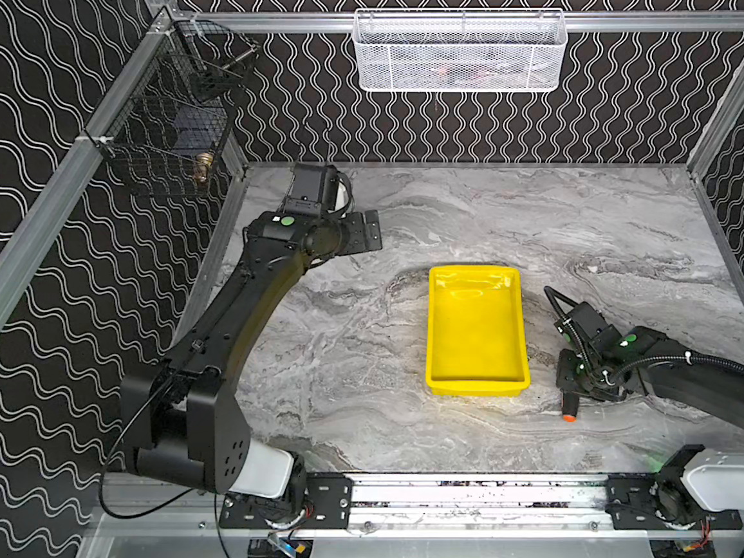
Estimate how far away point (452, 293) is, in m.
1.018
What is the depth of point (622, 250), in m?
1.073
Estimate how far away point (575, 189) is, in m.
1.183
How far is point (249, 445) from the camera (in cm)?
49.2
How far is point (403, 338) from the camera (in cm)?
94.0
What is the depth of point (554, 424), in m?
0.839
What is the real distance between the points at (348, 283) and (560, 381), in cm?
47.5
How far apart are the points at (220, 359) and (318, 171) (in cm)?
27.9
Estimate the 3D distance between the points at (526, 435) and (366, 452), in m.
0.275
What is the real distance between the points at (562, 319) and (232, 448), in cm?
46.0
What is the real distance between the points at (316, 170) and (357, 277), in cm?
42.6
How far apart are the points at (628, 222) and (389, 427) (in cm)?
69.5
